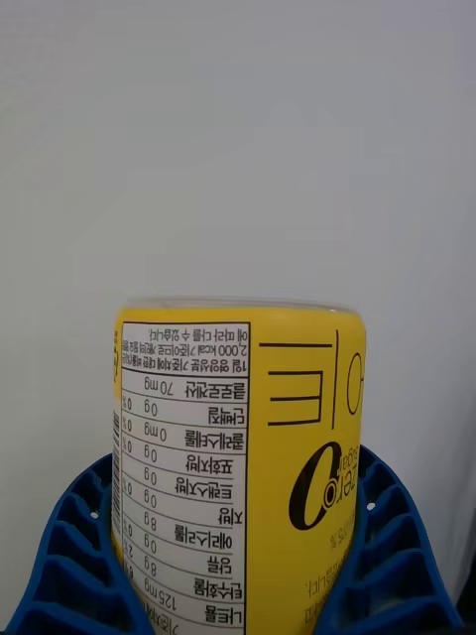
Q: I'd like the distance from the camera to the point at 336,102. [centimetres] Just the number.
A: 30.6
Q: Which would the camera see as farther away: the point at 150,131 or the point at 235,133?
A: point at 235,133
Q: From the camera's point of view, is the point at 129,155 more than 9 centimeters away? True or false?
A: true
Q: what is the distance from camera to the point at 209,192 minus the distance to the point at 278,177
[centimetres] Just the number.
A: -3.7
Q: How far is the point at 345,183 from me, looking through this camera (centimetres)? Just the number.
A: 31.4
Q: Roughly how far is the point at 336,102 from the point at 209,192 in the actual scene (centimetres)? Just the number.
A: 14.9
